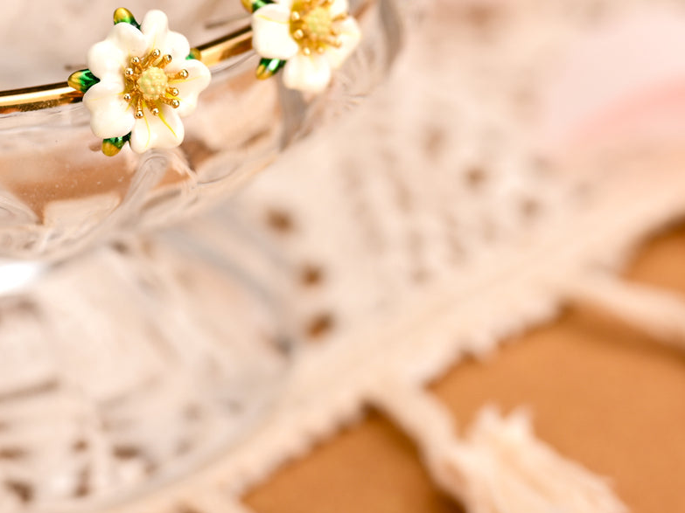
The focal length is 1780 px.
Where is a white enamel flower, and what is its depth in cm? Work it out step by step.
Position in the image: (143, 84)
Edges: (135, 149), (156, 10)
Apparent size = sqrt((156 - 135)**2 + (149 - 10)**2) = 141 px
Real size ~ 1.1 cm
Depth = focal length * real size / apparent size = 1780 * 1.1 / 141 = 13.9 cm
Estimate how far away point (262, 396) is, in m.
0.185
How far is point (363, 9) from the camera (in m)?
0.159
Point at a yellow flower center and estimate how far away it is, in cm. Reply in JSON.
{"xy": [151, 84], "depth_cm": 14.4}
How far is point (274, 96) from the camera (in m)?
0.154
